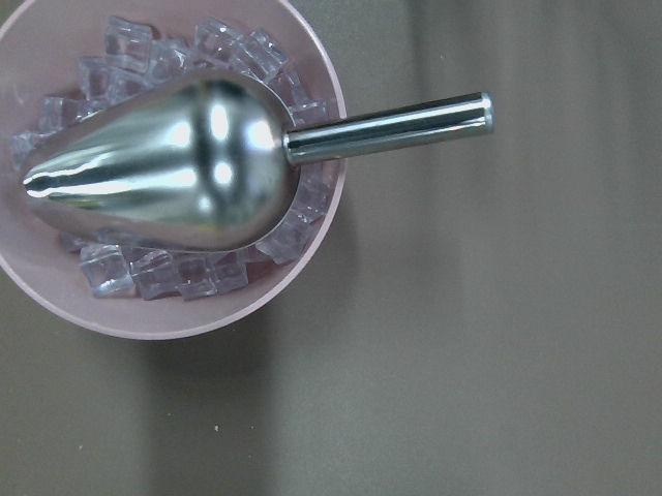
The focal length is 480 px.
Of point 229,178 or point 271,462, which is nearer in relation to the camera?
point 229,178

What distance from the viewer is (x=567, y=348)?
0.333 metres

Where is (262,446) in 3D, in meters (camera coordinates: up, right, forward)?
(-0.142, -0.049, 0.338)

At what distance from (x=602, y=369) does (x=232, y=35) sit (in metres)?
0.329

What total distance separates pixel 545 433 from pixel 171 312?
0.265 metres

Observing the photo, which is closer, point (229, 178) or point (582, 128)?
point (229, 178)

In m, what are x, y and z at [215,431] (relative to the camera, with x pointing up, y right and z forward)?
(-0.131, -0.083, 0.338)

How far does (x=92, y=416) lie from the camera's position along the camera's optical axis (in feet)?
1.116

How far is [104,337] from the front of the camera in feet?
1.118

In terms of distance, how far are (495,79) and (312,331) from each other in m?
0.219

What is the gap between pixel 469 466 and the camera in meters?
0.334

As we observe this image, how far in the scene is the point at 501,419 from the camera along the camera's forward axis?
334 millimetres

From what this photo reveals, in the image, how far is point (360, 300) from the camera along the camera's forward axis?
13.26 inches

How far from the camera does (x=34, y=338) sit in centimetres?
34.2

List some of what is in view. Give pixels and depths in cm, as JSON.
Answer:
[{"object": "scoop", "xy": [156, 186], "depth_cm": 23.4}]

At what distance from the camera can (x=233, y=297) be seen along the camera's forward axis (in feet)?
0.928

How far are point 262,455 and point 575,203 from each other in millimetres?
282

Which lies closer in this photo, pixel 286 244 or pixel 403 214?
pixel 286 244
